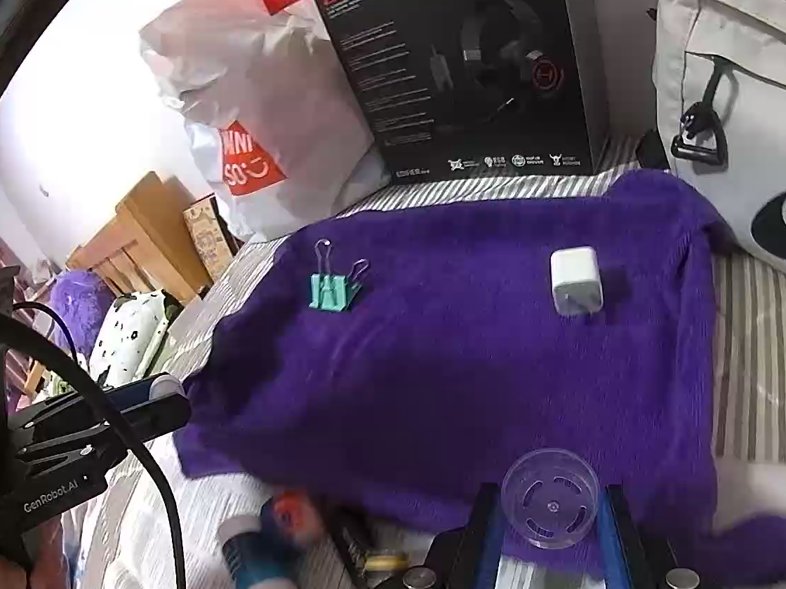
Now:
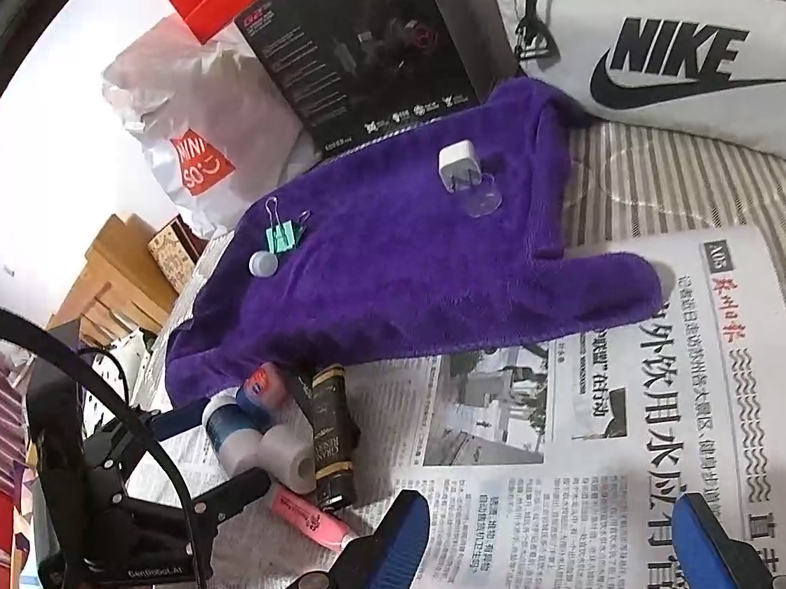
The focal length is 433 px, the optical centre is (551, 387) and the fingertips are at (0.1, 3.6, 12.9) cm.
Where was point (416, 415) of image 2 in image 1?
out of view
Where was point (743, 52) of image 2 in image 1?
out of view
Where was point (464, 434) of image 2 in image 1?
out of view
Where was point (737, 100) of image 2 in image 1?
out of view
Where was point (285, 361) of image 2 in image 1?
[328, 496]
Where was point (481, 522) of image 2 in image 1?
out of view
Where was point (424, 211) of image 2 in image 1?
[519, 323]
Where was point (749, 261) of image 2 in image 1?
out of view
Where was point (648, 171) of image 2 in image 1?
out of view
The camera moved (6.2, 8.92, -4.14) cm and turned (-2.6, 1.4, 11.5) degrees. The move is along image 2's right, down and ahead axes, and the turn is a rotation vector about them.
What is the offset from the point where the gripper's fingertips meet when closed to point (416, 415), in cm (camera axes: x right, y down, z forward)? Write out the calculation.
Match in image 1: out of view, so can't triangulate
Estimated depth ≈ 21.4 cm
Right of the camera ≈ -6.9 cm
Down from the camera ≈ 1.4 cm
From the fingertips = (right, down, depth) − fingertips = (-6.9, 1.4, 21.4) − (0.1, 3.6, 12.9) = (-7.0, -2.2, 8.5) cm
Between the fingers? no
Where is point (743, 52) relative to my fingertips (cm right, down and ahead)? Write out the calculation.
Match in image 1: out of view, so can't triangulate
Estimated depth ≈ 18.0 cm
Right of the camera ≈ 11.4 cm
Down from the camera ≈ -19.9 cm
From the fingertips = (right, down, depth) − fingertips = (11.4, -19.9, 18.0) − (0.1, 3.6, 12.9) = (11.3, -23.5, 5.1) cm
Between the fingers? no
